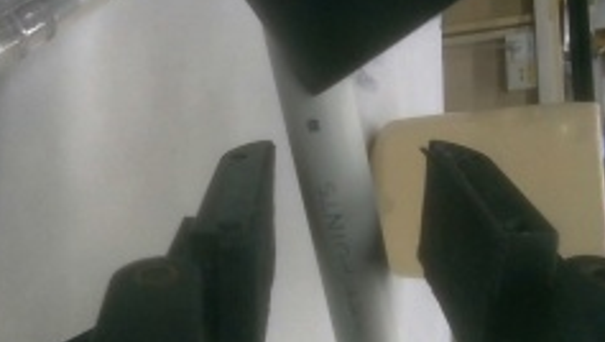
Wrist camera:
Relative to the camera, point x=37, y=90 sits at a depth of 4.5 inches.
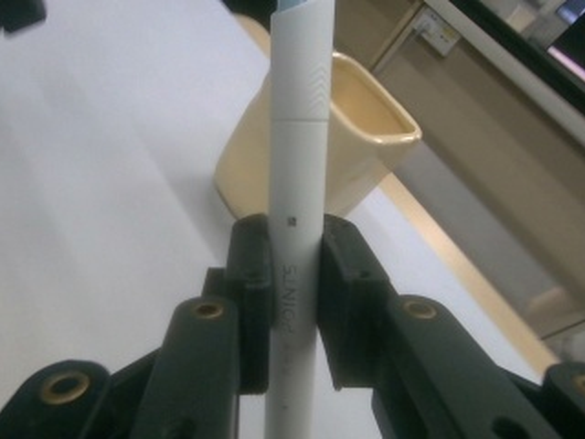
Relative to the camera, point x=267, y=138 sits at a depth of 9.4 inches.
